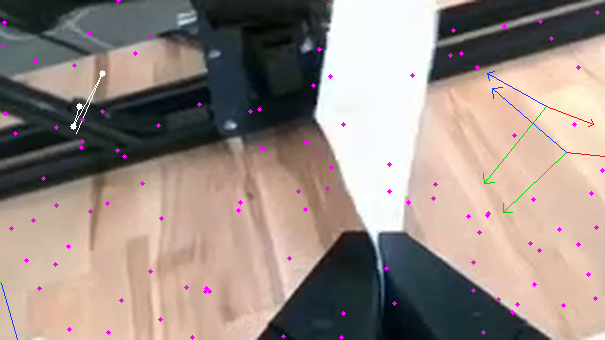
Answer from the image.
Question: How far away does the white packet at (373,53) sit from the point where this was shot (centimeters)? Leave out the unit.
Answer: 13

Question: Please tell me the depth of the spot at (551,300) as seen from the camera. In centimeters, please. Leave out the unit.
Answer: 45

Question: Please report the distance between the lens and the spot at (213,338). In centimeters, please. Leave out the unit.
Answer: 47

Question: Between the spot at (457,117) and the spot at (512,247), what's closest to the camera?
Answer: spot at (512,247)

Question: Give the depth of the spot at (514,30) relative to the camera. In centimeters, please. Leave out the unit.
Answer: 64

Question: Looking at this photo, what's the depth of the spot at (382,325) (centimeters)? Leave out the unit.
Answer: 9

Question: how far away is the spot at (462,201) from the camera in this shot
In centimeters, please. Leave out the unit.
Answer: 52

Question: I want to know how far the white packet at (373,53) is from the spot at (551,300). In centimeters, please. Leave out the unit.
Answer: 36

